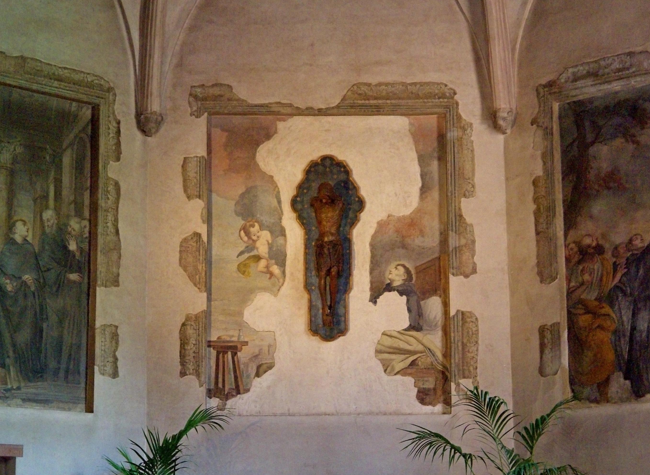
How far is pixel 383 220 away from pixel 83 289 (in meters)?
3.64

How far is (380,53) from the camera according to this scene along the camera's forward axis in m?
14.8

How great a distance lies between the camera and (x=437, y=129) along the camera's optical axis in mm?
14650

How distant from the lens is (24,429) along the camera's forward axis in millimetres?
12627

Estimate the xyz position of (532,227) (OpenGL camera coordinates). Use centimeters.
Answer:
(244, 12, -1410)

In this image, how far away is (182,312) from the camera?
14.1 meters

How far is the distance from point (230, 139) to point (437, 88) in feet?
8.54

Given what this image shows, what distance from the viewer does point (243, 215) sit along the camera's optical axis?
47.4 ft

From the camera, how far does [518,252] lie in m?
14.2

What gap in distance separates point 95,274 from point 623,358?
5971mm

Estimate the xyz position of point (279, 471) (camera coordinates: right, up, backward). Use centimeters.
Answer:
(-51, -266, -1363)

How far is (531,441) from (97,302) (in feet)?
16.6

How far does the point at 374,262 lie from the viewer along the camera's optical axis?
14377mm

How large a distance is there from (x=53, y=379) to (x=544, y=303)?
220 inches

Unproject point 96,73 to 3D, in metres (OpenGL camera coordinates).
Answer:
(-2.70, 1.94, -14.18)

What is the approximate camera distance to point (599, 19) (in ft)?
45.9

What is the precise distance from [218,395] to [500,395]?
3.27 metres

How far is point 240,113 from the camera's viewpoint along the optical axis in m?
14.6
